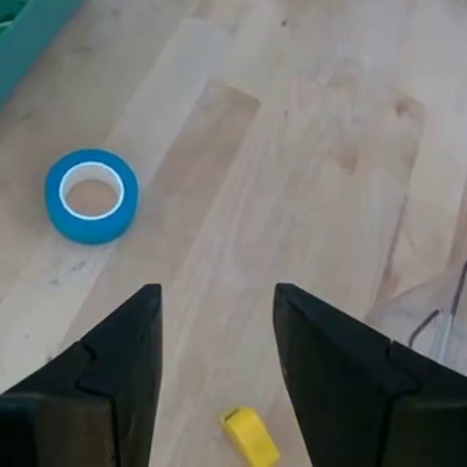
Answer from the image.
If the blue tape roll and the small yellow block at (243,424) were packed in a box in reverse order from how the photo shows them, which side would the blue tape roll be on, left or right?
A: right B: left
Answer: A
From the camera's view, would pushing the small yellow block at (243,424) on its right side make it slide toward the blue tape roll?
A: yes B: no
Answer: A
